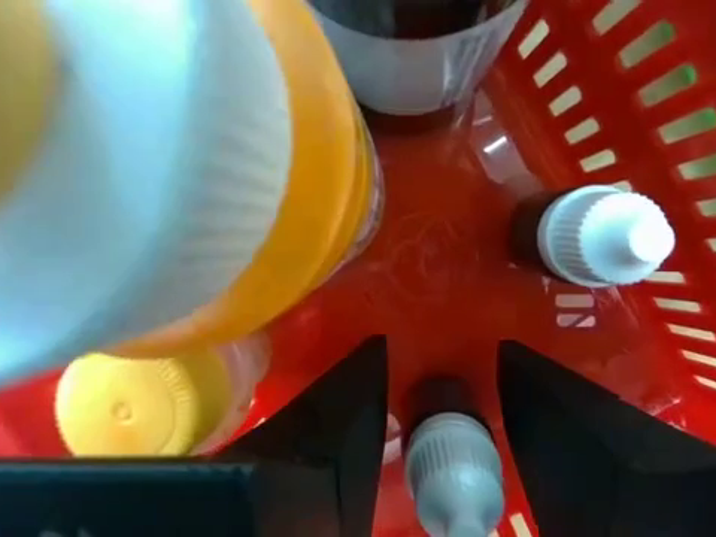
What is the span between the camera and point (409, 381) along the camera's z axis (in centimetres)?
11.7

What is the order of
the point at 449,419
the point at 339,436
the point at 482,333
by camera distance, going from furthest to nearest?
the point at 482,333 > the point at 449,419 > the point at 339,436

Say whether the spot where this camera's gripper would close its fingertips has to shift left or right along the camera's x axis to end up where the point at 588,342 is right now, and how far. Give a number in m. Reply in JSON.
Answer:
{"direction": "right", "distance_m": 0.036}

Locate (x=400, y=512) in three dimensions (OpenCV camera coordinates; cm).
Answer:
(1.1, 6.1, 11.9)

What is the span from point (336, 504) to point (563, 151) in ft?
0.286

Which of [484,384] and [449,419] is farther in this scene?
[484,384]

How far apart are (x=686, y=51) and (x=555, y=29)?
2.9 cm

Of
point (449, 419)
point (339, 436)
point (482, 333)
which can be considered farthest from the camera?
point (482, 333)

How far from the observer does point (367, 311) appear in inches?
4.59

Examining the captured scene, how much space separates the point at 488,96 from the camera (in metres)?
0.109

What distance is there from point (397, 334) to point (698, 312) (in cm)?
6.5

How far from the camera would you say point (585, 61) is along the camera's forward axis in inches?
3.38

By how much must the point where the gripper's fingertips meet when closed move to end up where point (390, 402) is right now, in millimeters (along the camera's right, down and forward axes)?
(-12, 13, 10)

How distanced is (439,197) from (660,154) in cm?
4.7

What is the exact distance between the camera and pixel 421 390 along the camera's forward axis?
0.112m

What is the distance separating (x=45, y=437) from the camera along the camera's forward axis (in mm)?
68

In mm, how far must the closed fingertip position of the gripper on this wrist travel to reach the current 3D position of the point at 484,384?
16

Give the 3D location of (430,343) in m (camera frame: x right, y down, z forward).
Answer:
(0.018, 0.018, 0.116)

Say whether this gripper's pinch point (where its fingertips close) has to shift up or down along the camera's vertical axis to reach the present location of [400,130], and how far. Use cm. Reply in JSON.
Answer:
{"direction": "up", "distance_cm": 5.0}

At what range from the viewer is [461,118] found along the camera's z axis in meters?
0.109

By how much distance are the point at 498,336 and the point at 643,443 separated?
0.056 m

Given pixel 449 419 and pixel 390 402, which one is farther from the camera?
pixel 390 402

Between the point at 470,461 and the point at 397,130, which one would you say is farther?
the point at 397,130

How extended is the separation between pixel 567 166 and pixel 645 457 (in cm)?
7.1

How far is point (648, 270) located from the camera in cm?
6.8

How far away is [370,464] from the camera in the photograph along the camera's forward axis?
0.084 metres

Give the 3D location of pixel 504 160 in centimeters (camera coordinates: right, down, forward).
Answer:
(3.4, -2.5, 11.0)
